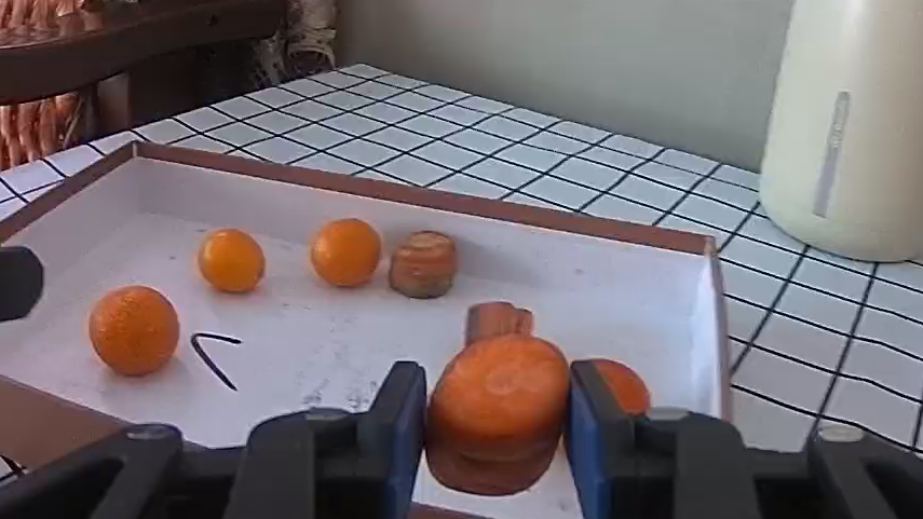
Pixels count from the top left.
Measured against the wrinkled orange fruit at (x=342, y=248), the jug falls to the right in the image.
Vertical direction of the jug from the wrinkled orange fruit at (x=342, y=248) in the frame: up
